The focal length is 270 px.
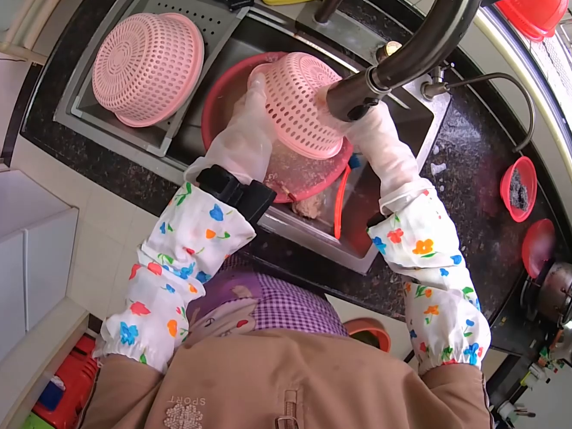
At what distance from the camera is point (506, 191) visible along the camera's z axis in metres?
0.485

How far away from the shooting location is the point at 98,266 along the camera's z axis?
1238 mm

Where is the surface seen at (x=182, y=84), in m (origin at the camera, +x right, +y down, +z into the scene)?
(-0.177, -0.225, 0.391)

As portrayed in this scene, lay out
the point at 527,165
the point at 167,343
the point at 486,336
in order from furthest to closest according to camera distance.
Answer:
the point at 527,165 → the point at 486,336 → the point at 167,343

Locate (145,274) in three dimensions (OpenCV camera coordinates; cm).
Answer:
(-15.4, 6.5, 25.5)

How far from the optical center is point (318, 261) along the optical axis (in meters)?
0.506

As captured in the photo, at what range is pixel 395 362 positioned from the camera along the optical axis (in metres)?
0.232

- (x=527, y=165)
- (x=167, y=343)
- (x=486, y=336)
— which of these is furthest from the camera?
(x=527, y=165)

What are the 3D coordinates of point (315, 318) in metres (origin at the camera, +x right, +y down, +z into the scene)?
(0.043, 0.153, 0.367)

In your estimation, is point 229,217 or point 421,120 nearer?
point 229,217

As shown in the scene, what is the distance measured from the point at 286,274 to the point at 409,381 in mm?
328

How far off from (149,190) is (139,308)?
27.9 centimetres

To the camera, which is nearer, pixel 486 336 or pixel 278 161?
pixel 486 336

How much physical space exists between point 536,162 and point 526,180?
2.37 inches

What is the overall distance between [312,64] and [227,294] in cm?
40.5

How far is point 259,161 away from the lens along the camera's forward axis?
33.8 centimetres

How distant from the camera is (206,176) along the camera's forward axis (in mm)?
316

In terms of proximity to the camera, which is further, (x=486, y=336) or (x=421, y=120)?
(x=421, y=120)

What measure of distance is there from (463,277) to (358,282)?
0.847 feet

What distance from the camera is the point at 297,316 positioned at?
1.175ft

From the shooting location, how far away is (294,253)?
1.622ft

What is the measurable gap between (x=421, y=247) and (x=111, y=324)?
367 mm

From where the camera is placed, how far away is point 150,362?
7.27 inches
